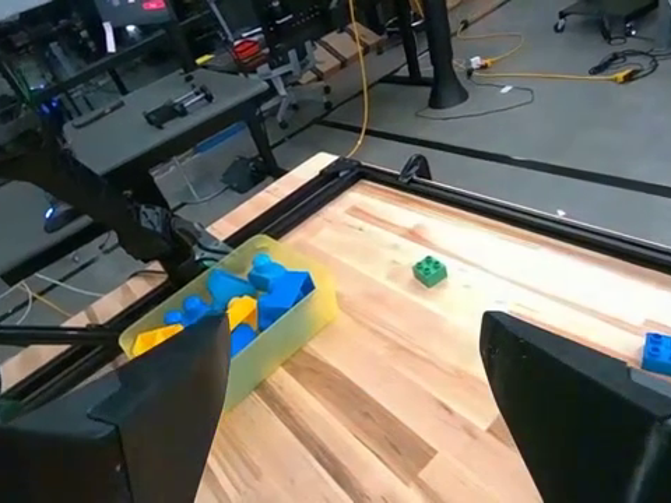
1. Could you tell me how far to the left or right the small blue block seen at [664, 354] is from the fingers? Answer in meters. Reply in plain English.
Roughly 0.308m right for the small blue block seen at [664, 354].
2. Robot self-check: advance 0.1m in gripper direction; still short of the small blue block seen at [664, 354]? (yes/no)
Yes
